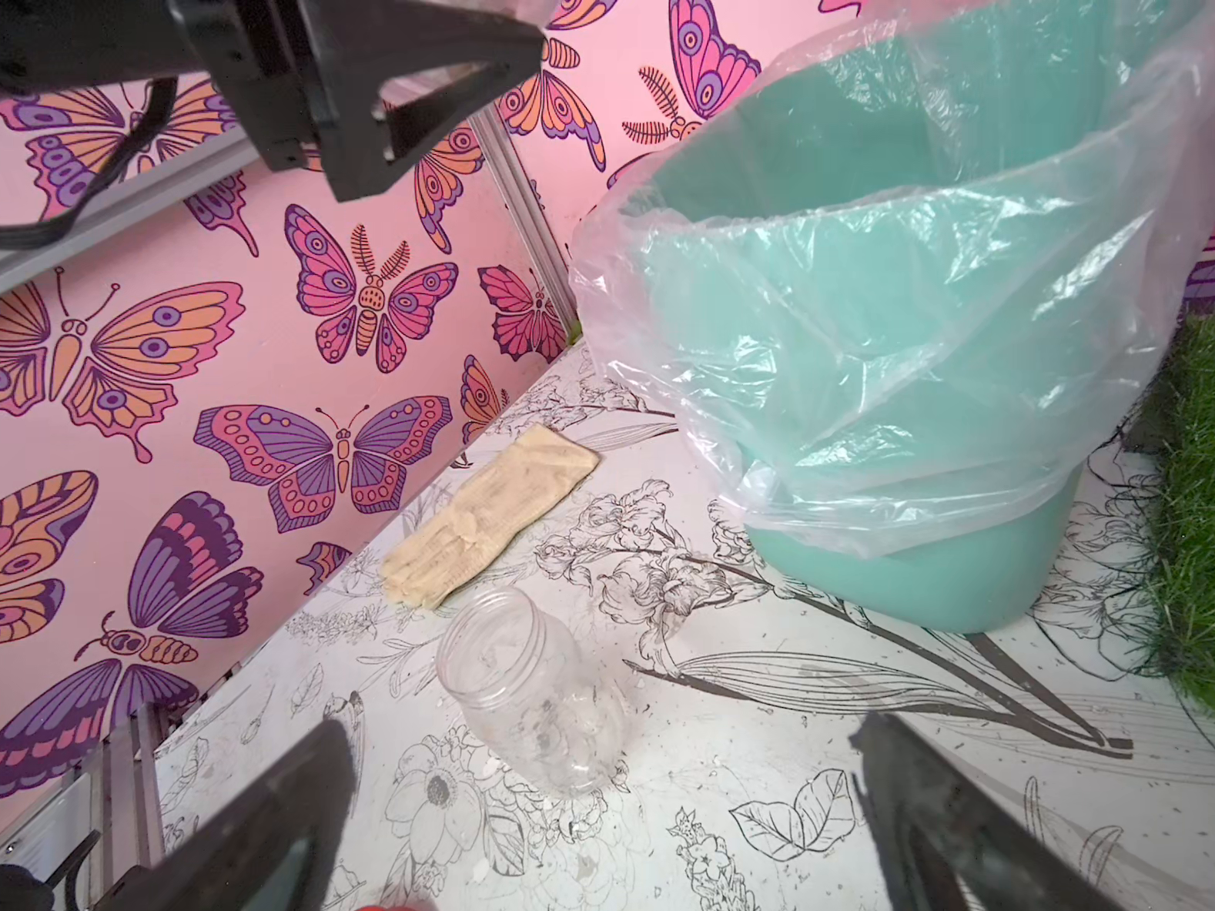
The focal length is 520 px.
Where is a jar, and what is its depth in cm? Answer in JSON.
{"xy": [537, 698], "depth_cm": 27.6}
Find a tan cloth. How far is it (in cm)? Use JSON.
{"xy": [542, 467], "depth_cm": 59.3}
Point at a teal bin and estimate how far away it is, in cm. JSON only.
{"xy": [886, 274], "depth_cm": 17.1}
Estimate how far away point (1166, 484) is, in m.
0.305
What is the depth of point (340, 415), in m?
0.666
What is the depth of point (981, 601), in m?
0.281
